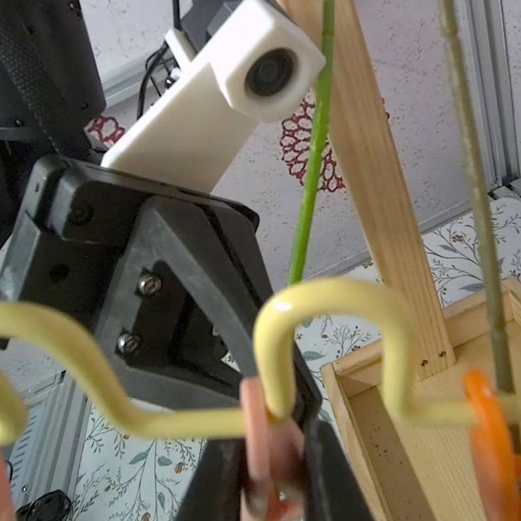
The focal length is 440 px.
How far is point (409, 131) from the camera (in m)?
0.677
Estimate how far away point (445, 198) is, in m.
0.744
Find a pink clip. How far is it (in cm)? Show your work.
Pixel: (275, 444)
Edges: (246, 458), (302, 458)
Apparent span = 302 − 246 = 56 px
Actual span ≈ 1.1 cm
Distance = focal length × actual span ÷ apparent span = 440 × 1.1 ÷ 56 = 8.6 cm
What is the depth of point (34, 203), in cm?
13.8
